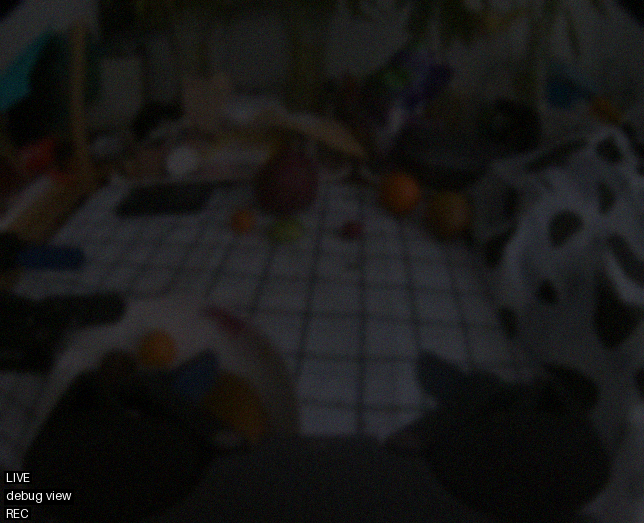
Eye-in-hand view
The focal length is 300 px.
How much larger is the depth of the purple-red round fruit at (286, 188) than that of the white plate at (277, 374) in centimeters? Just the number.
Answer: 13.0
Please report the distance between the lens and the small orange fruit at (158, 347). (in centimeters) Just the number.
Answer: 19.4
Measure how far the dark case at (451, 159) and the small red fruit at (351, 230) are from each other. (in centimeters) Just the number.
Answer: 17.0
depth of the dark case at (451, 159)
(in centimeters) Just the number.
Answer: 33.8
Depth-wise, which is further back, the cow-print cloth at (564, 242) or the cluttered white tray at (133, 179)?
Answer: cluttered white tray
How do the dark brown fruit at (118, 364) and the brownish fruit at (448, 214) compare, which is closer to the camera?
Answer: dark brown fruit
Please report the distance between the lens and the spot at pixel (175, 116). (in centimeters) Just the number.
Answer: 66.6
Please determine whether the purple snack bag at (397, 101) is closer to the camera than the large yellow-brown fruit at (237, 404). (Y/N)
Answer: N.
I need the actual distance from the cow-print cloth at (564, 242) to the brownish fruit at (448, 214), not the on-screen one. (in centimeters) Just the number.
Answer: 13.8
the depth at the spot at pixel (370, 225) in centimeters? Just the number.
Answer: 34.5
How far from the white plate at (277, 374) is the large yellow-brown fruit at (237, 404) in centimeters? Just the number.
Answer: 3.6
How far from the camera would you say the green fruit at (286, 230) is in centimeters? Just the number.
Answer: 30.7
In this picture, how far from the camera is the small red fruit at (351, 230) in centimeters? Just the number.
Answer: 31.7
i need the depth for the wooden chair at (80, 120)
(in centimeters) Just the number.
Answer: 58.1
